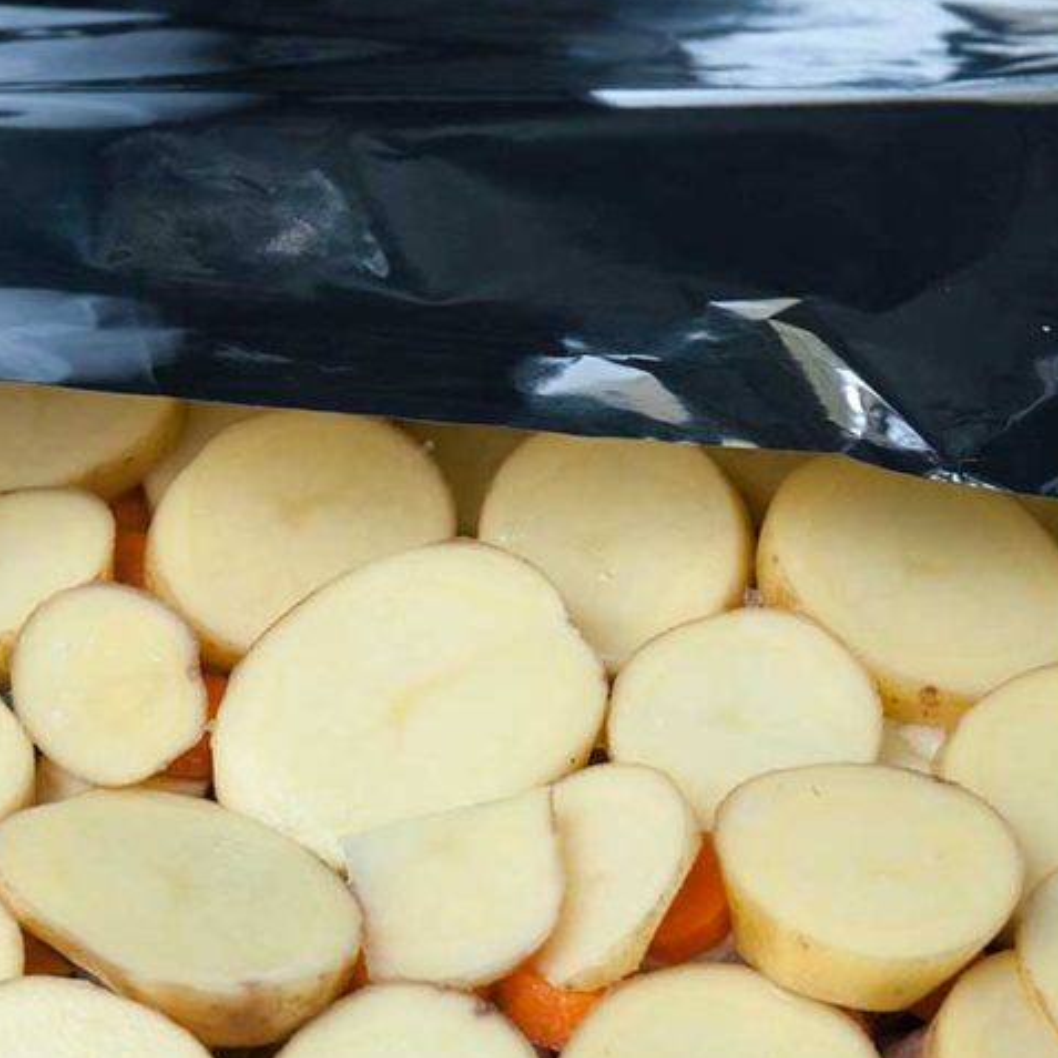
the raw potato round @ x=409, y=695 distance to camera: 63.6 centimeters.
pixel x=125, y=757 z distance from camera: 63.3 centimeters.
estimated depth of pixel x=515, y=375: 64.2 centimeters.
